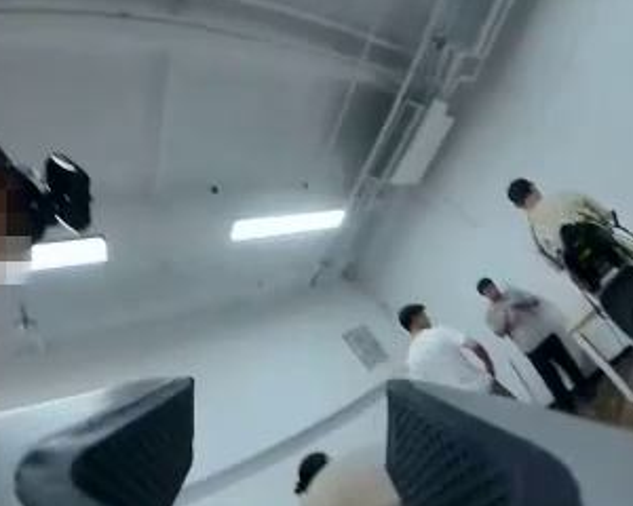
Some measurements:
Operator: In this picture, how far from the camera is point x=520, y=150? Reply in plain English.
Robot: The camera sees point x=520, y=150 at a depth of 2.84 meters.
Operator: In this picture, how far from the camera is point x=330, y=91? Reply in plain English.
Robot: The camera sees point x=330, y=91 at a depth of 2.73 meters.
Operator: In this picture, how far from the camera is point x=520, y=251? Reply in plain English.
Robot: The camera sees point x=520, y=251 at a depth of 3.05 meters.
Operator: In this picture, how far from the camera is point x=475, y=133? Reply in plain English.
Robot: The camera sees point x=475, y=133 at a depth of 3.14 meters.
